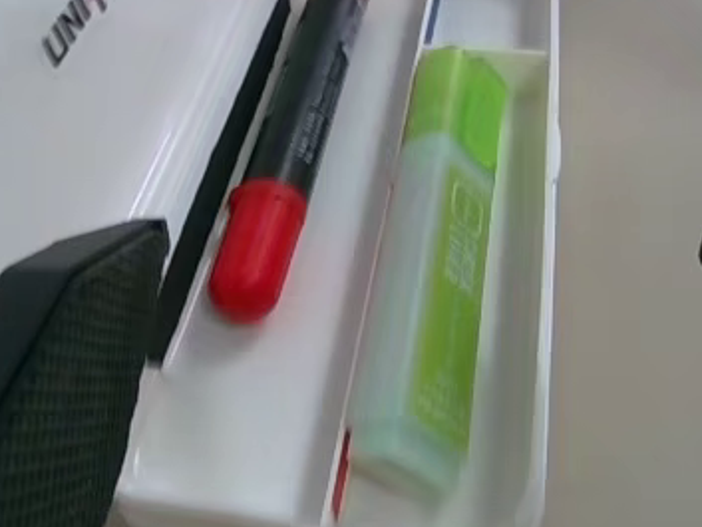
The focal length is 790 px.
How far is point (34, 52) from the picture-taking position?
0.16 meters

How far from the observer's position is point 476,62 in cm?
20.6

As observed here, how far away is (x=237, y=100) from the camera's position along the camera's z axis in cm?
21.7

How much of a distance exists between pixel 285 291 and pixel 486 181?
0.183ft

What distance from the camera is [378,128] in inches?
8.47

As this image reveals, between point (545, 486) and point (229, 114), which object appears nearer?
point (545, 486)

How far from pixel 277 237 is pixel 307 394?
0.04m

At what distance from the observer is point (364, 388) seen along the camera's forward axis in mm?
159

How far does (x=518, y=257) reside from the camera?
7.37 inches

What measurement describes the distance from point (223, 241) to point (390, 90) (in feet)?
0.23

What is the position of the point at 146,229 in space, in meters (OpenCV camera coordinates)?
(-0.026, -0.004, 0.100)

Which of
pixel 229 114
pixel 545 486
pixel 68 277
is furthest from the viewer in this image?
pixel 229 114

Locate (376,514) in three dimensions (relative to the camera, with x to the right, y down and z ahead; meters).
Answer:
(0.005, 0.048, 0.156)

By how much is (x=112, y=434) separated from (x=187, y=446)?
0.274ft

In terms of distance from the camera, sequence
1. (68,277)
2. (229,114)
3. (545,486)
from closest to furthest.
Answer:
1. (68,277)
2. (545,486)
3. (229,114)

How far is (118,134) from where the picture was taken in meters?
0.18

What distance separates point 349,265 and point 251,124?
0.185ft

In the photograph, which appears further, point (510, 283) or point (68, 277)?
point (510, 283)

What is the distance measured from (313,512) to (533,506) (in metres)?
0.04

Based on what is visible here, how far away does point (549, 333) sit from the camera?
0.535 feet

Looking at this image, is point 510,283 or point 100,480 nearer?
point 100,480

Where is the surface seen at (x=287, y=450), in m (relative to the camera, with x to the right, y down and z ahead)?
(-0.013, 0.038, 0.163)

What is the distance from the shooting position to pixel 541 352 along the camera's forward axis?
160mm
